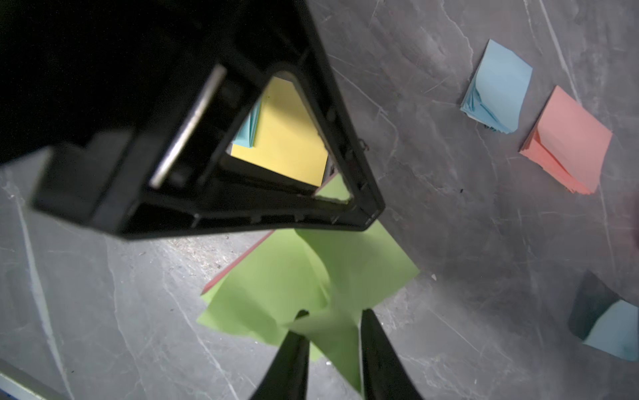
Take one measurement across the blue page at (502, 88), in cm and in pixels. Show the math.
Physical span ≈ 5.2 cm
Opposite edges: (474, 76), (524, 98)
Span in the image = √((524 − 474)² + (98 − 76)²) = 55 px
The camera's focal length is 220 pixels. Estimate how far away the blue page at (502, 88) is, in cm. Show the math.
Distance from the camera = focal length × physical span ÷ span in the image = 220 × 5.2 ÷ 55 = 20.8 cm
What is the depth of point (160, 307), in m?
0.179
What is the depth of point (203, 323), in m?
0.175
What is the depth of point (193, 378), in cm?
18.0
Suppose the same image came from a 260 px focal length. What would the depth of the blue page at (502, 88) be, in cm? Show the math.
Distance from the camera = focal length × physical span ÷ span in the image = 260 × 5.2 ÷ 55 = 24.6 cm
